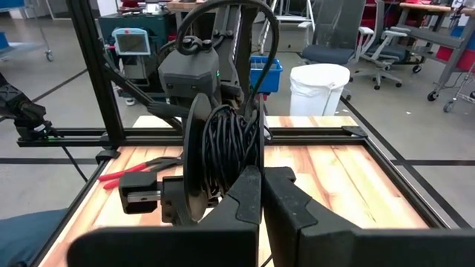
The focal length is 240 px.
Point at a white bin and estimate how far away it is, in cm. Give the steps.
Pixel: (319, 80)
Opposite edges: (291, 89), (342, 89)
Size in the image = 342 − 291 = 51 px
Real size ≈ 38.0 cm
Depth = focal length × real size ÷ size in the image = 240 × 38.0 ÷ 51 = 178.8 cm
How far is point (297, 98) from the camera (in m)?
1.842
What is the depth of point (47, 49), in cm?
380.7
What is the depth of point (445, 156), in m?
1.970
